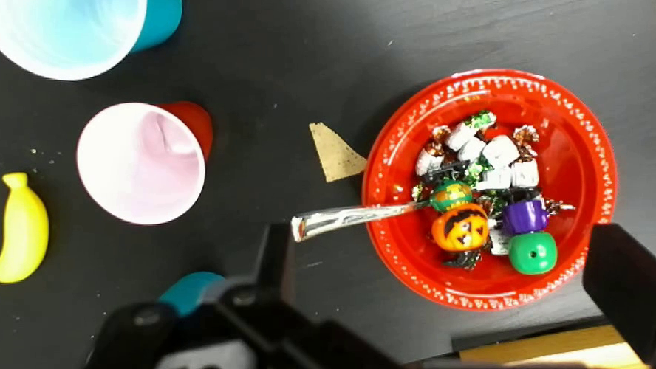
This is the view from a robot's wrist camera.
Need depth of the red bowl seen at 568,130 from the camera. In m, please. Answer in JSON.
Answer: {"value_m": 0.373}
What's the camera's distance to pixel 487,325 in m? Answer in JSON.
Answer: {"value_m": 0.461}
Which is closest to the camera between pixel 60,75 and pixel 496,56? Answer in JSON.
Answer: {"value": "pixel 60,75"}
How far back from the lens is pixel 342,264 in m? Answer in JSON.
Answer: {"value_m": 0.451}
Let me know the depth of pixel 655,33. In m, please. Answer in JSON.
Answer: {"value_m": 0.394}
From the red bowl seen at 568,130, how far is pixel 60,75 in m? Answer in JSON.
Answer: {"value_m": 0.325}
distance camera pixel 191,209
In m, please. Answer in JSON.
Answer: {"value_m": 0.446}
How far is pixel 487,325 located from pixel 342,264 in m? Answer in JSON.
Answer: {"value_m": 0.135}
